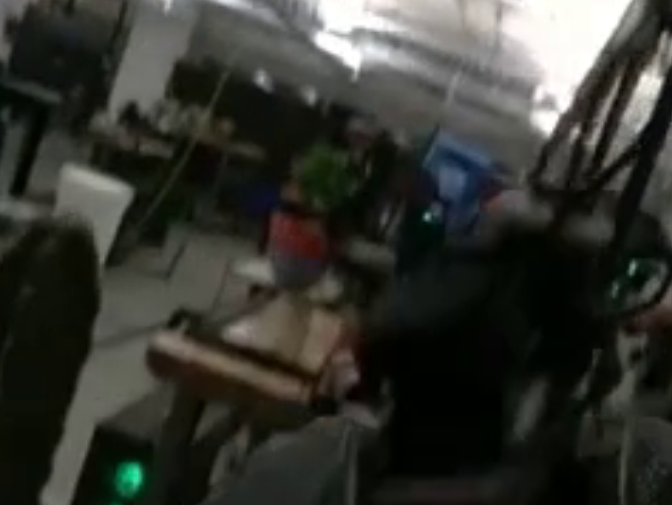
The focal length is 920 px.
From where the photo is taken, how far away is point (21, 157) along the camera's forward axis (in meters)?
5.981

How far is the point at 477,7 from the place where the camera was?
18.301 feet

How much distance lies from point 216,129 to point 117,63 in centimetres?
72.6

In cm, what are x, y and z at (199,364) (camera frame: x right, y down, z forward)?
(-26.0, 22.0, 180.9)

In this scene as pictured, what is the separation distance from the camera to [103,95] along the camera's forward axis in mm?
5909

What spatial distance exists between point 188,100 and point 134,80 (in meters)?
0.353

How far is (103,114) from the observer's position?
19.433 feet

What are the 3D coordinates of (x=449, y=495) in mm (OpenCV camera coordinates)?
(48, 102, 379)

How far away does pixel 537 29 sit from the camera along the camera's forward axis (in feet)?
18.186

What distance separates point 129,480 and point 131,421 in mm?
188

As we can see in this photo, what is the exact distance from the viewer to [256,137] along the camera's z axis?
5.842m

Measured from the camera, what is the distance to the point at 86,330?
0.584 meters

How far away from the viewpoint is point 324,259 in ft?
7.685

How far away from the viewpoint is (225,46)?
581.2 cm

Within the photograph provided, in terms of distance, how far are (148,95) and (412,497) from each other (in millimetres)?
5727

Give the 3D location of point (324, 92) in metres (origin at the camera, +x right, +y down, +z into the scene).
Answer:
(-0.055, -0.983, 5.762)
